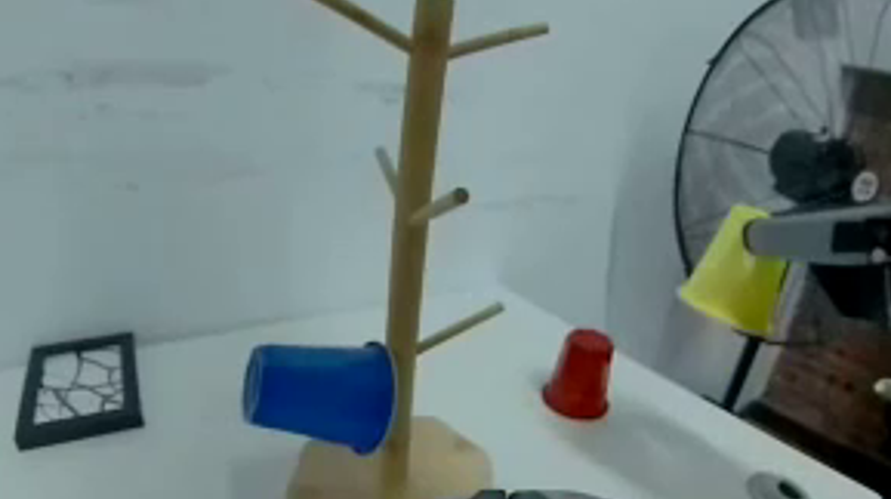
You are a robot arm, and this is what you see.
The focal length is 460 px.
How big is the blue cup along its longest side? Reply in plain English.
My estimate is 84mm.
Tell me the distance from the viewpoint to the blue cup. Reply in plain English.
250mm, roughly.
